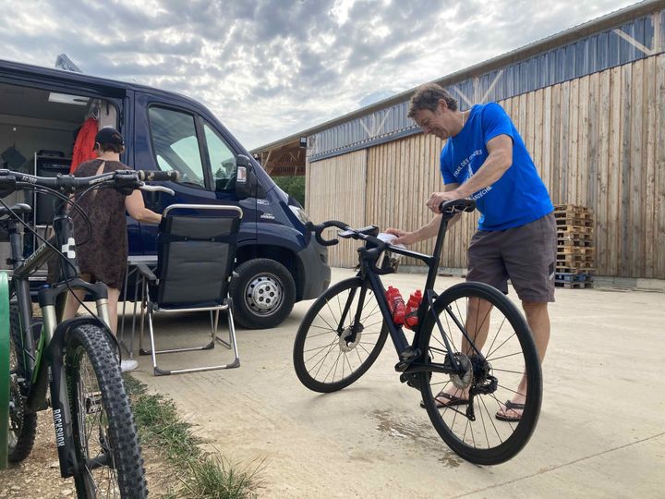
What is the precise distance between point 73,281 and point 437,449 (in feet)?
5.56

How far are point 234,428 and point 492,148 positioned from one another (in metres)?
1.91

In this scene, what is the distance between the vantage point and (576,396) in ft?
10.3

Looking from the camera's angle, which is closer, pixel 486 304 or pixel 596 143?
pixel 486 304

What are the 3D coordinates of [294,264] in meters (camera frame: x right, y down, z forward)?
(-0.41, 0.16, 5.50)

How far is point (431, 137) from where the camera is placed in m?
14.2

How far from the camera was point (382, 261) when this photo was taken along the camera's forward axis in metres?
2.92

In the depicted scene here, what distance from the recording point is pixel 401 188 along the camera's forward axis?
52.2 feet

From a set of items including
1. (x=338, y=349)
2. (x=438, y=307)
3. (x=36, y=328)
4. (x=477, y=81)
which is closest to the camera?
(x=36, y=328)

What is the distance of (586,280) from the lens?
10523 millimetres

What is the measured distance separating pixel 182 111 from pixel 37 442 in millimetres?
3429

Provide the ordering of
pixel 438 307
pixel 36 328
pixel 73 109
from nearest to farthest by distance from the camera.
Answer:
1. pixel 36 328
2. pixel 438 307
3. pixel 73 109

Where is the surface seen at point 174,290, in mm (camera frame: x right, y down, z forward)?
(-1173, 304, 3846)

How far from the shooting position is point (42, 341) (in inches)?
69.4

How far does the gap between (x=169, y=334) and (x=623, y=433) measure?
3957 mm

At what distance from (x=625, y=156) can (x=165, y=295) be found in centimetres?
965

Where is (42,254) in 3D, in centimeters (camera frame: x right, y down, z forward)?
(-107, 2, 191)

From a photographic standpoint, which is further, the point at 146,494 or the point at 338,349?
the point at 338,349

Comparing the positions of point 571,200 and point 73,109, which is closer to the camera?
point 73,109

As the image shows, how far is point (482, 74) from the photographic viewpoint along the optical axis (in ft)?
43.4

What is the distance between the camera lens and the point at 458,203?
243 cm

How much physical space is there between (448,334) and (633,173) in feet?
31.0

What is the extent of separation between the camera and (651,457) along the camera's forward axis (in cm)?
229
